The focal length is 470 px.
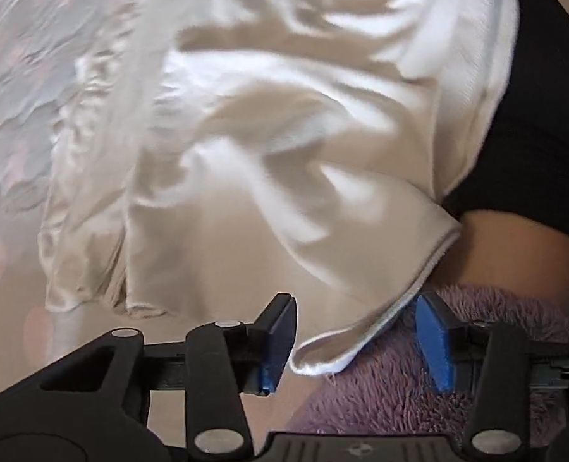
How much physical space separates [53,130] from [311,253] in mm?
435

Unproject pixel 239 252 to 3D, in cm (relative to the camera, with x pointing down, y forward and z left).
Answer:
(1.5, 33.4, 3.2)

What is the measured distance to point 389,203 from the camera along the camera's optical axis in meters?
0.27

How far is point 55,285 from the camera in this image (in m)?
0.45

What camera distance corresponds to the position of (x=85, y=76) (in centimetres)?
53.4

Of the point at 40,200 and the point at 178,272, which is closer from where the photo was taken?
the point at 178,272

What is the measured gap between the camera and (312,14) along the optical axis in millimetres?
347

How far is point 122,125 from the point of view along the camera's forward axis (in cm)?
45.1

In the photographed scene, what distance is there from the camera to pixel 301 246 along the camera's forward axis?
0.30m

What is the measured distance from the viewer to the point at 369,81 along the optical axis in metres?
0.30

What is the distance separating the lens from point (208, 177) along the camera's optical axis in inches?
14.38

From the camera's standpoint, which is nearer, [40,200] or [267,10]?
[267,10]

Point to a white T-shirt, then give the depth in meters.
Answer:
(294, 72), 0.341 meters

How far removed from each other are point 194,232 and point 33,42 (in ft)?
1.96

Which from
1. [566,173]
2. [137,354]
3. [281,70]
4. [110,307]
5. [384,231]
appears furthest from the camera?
[110,307]

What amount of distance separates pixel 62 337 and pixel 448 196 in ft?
1.31

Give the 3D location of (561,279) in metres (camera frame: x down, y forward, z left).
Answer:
(0.026, 0.195, -0.130)

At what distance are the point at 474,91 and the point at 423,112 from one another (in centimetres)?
4.3
